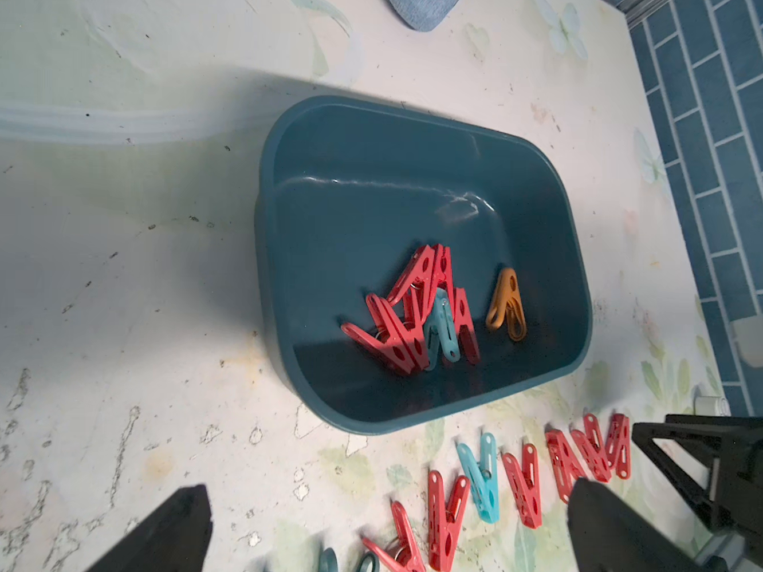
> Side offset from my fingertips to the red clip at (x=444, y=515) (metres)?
0.037 m to the right to line up with the red clip at (x=444, y=515).
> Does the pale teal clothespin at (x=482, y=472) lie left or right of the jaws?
Right, that's it.
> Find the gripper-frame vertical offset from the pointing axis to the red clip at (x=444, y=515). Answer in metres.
The TCP, moving up or down in the gripper's frame to center on the red clip at (x=444, y=515), needs to go 0.165 m down.
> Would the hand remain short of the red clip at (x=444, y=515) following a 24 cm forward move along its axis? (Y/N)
N
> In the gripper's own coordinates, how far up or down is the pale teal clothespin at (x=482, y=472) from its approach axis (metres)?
In the gripper frame, the vertical correction needed to align with the pale teal clothespin at (x=482, y=472) is 0.168 m down.
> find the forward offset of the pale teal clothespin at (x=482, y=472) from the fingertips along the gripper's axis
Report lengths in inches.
5.1 in ahead.
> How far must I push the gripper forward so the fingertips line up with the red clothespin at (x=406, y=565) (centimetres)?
Estimated 7.2 cm.
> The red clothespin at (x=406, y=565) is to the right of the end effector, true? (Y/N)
Y
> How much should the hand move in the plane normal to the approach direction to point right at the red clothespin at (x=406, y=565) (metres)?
To center the red clothespin at (x=406, y=565) on the tool axis, the gripper moves 0.011 m to the right and 0.171 m down.
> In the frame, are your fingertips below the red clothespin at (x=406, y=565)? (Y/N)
N.
